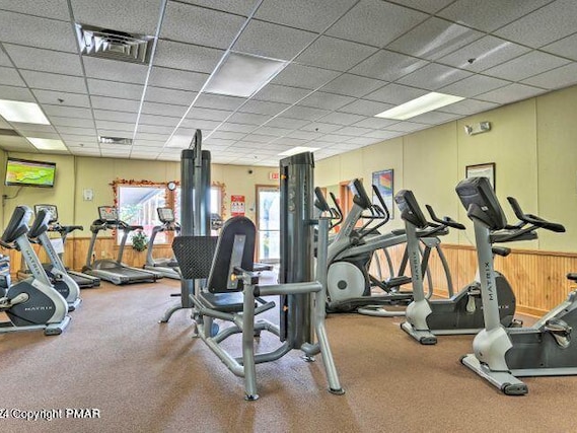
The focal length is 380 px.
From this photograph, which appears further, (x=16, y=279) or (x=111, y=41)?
(x=16, y=279)

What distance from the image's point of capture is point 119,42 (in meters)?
3.43

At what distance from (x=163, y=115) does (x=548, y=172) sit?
5.22 m

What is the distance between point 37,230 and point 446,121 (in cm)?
592

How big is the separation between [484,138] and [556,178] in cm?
122

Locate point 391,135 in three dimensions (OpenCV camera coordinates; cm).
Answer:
(190, -149, 704)

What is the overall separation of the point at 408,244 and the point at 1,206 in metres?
8.35

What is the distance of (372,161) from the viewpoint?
7.85m

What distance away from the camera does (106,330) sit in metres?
4.18

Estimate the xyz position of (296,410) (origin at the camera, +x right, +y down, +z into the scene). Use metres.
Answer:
(0.05, 1.18, 2.35)

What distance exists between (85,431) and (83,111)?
4651 millimetres

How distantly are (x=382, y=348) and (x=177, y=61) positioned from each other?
3.40 m

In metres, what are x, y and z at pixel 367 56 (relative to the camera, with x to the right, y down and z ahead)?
(0.77, -1.55, 3.70)

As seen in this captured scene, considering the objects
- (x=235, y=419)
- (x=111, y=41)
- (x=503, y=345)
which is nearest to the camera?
(x=235, y=419)

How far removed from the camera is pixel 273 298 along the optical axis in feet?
18.9

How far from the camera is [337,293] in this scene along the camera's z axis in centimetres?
491

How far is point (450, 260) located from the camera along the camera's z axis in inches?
240

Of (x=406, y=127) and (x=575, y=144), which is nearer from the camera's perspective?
(x=575, y=144)

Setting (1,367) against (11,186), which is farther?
(11,186)

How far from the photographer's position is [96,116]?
575cm

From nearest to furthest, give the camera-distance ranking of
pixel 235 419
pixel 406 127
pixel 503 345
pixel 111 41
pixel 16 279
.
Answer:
pixel 235 419, pixel 503 345, pixel 111 41, pixel 406 127, pixel 16 279

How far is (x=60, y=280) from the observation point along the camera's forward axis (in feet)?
17.0

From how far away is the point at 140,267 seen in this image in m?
9.26
